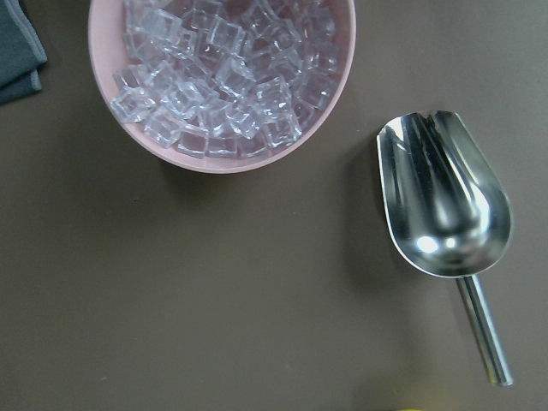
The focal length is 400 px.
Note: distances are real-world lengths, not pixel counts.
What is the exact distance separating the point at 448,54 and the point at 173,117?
0.249 metres

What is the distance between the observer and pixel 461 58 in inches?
13.82

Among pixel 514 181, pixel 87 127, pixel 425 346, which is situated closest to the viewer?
pixel 514 181

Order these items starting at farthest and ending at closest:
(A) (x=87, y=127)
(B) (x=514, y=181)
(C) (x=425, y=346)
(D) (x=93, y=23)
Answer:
(A) (x=87, y=127) > (C) (x=425, y=346) > (B) (x=514, y=181) > (D) (x=93, y=23)

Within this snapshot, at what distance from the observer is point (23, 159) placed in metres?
0.420

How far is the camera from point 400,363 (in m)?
0.387

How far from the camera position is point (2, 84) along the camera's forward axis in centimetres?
40.8

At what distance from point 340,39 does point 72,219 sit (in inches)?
12.71

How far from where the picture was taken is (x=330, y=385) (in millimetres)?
399

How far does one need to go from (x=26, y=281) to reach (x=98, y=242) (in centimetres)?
9.9

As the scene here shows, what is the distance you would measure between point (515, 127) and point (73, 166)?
43.0 centimetres

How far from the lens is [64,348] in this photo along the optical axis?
437 mm

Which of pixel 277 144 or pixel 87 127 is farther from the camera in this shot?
pixel 87 127

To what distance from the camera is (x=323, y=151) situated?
0.376 m

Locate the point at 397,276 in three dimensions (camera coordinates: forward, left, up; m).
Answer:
(0.379, -0.117, -0.070)

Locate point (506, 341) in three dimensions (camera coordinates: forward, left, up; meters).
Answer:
(0.371, -0.218, -0.129)

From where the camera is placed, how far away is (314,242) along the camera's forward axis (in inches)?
15.21

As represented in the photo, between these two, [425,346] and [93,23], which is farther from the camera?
[425,346]

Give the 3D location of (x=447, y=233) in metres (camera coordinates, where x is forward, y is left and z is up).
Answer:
(0.347, -0.151, -0.026)

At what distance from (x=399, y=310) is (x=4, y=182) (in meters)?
0.433

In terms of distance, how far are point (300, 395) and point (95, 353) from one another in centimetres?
22.6

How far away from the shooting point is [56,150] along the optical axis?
1.358 feet
